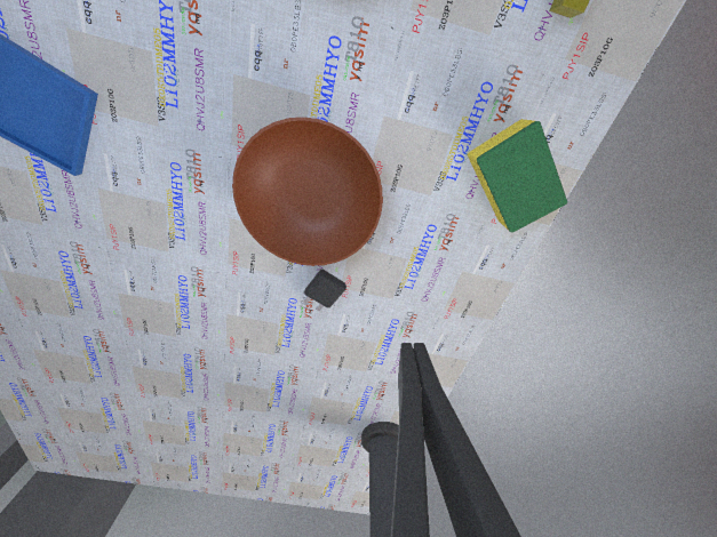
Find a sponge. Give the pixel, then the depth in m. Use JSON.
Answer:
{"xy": [518, 175], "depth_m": 0.313}

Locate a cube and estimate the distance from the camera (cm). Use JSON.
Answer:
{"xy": [570, 5], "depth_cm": 25.8}

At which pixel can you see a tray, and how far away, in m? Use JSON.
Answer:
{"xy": [40, 106], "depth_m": 0.321}

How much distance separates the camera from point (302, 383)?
534mm

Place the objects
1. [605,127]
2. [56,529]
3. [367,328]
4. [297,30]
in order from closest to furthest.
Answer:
[297,30], [605,127], [367,328], [56,529]

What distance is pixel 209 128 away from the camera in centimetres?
33.1

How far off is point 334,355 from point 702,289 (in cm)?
187.6

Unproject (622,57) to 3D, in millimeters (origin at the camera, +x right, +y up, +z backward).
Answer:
(259, 207, -294)

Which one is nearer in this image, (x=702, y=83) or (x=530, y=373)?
(x=702, y=83)

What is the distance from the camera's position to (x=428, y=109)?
31.8cm

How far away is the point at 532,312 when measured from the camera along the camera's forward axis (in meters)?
1.473

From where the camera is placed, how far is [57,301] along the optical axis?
45.3 cm

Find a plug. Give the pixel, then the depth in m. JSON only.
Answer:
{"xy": [324, 289], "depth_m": 0.411}

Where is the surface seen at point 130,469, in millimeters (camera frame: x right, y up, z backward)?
(-529, -467, -689)

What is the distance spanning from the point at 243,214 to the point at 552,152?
0.356 metres

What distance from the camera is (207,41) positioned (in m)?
0.293

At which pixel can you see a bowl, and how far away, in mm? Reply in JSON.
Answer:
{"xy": [308, 191], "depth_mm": 360}

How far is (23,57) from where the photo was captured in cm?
30.0

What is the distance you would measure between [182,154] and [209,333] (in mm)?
274

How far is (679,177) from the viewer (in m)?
1.145

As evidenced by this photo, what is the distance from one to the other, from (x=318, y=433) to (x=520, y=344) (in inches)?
53.32

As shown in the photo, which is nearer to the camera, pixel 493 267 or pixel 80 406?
pixel 493 267
